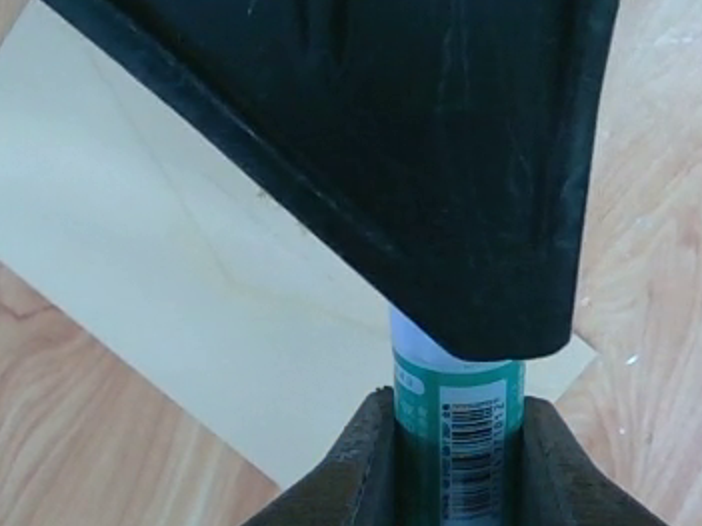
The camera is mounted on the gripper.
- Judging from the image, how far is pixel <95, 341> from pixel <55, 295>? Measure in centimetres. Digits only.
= 2.1
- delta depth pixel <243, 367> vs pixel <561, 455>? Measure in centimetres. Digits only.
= 19.9
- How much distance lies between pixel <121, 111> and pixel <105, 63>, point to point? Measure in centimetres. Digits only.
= 1.6
